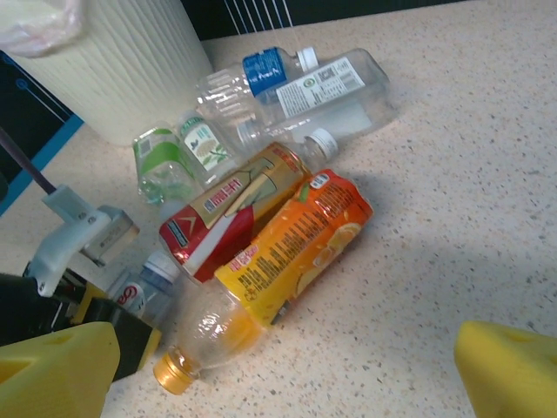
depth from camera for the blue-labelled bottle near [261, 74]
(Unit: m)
About 0.412 meters.

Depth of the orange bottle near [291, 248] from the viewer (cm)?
I'd say 24.7 centimeters.

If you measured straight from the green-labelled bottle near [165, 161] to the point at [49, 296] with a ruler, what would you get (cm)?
About 18.6 centimeters, straight-line.

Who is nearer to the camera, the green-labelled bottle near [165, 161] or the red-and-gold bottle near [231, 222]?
The red-and-gold bottle is nearer the lens.

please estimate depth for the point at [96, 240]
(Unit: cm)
Around 25.2 centimeters.

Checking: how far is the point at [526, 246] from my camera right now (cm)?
Its depth is about 24.6 centimeters.

